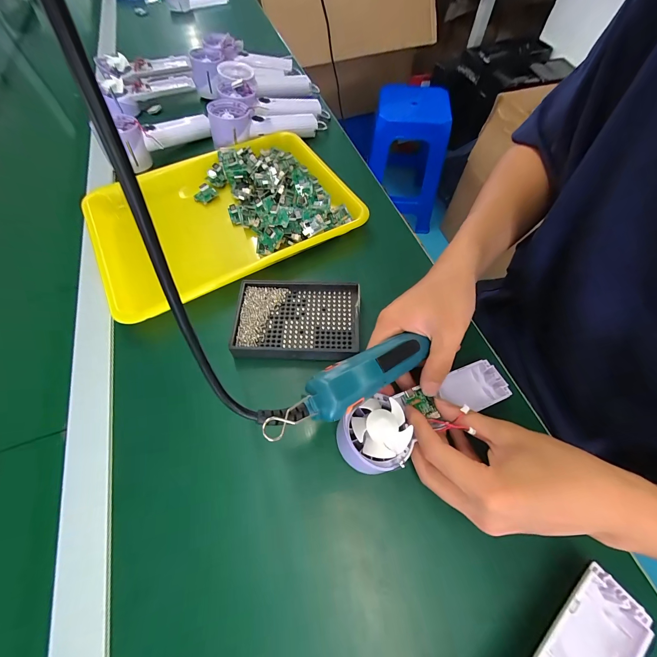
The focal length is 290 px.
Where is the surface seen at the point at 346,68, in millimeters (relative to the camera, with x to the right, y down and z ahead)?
(64, -942, 1044)

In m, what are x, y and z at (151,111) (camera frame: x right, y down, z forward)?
(-0.335, -0.408, 0.543)

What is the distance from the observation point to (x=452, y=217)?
4.171ft

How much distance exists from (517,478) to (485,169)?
1.204 metres

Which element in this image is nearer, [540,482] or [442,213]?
[540,482]

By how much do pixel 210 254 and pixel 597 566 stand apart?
0.472 meters

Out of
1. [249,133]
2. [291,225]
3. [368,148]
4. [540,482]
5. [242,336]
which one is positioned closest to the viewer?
[540,482]

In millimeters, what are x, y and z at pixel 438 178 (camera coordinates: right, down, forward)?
(456, -626, 1208)

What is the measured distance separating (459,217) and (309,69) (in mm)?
788

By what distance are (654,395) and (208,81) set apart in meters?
0.772

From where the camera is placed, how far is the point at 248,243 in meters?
0.403

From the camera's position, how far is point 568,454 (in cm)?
20.3

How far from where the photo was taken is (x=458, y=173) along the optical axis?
122.8 centimetres

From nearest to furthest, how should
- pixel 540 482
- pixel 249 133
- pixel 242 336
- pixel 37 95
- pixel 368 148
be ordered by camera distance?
pixel 540 482
pixel 242 336
pixel 249 133
pixel 37 95
pixel 368 148

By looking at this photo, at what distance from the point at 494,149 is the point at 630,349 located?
1.061 meters

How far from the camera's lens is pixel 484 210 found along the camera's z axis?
300 millimetres

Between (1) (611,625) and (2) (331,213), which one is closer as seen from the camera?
(1) (611,625)

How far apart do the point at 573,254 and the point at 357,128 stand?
4.671 feet

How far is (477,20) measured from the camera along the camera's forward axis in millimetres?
1127

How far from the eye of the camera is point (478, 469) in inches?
7.81

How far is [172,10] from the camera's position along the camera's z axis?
718mm

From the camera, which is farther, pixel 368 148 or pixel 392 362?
pixel 368 148

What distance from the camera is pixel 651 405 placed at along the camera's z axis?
0.240 meters
